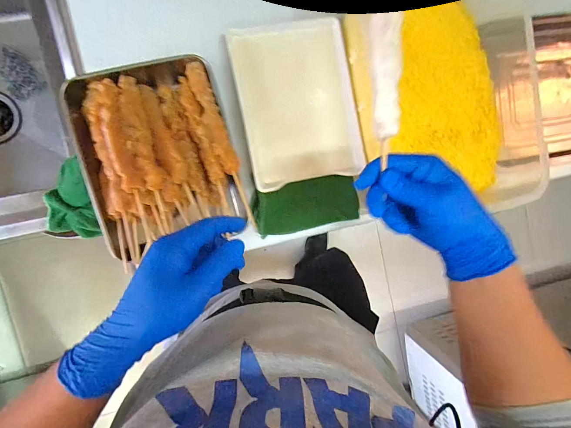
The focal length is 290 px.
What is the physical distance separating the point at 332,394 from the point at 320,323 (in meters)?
0.088

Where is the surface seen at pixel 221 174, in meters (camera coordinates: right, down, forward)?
(-0.086, -0.053, 0.393)

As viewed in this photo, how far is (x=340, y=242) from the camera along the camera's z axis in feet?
5.026

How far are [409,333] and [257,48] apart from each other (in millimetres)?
1505

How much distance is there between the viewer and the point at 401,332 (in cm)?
150.5

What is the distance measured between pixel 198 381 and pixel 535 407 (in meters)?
0.294

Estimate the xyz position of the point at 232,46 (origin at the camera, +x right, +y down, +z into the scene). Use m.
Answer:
(-0.078, -0.247, 0.434)

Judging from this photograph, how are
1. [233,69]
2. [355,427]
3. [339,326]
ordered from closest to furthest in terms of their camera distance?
[355,427], [339,326], [233,69]

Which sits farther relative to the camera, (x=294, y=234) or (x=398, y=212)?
(x=294, y=234)

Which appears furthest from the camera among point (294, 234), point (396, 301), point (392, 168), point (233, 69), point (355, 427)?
point (396, 301)

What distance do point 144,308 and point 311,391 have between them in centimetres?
15.1

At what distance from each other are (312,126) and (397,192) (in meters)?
0.211

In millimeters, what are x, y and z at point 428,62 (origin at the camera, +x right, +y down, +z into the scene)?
(222, -235, 457)

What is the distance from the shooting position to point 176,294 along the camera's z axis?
250mm

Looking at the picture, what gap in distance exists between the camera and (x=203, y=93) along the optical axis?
413 mm

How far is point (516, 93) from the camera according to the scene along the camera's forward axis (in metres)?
0.531

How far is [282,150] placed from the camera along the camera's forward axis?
1.461 feet

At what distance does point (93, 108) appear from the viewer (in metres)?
0.389

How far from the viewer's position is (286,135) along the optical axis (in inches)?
17.71

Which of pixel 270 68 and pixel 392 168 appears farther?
pixel 270 68

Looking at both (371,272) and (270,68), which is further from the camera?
(371,272)

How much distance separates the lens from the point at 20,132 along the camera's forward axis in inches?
26.37

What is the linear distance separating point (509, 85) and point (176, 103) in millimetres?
570
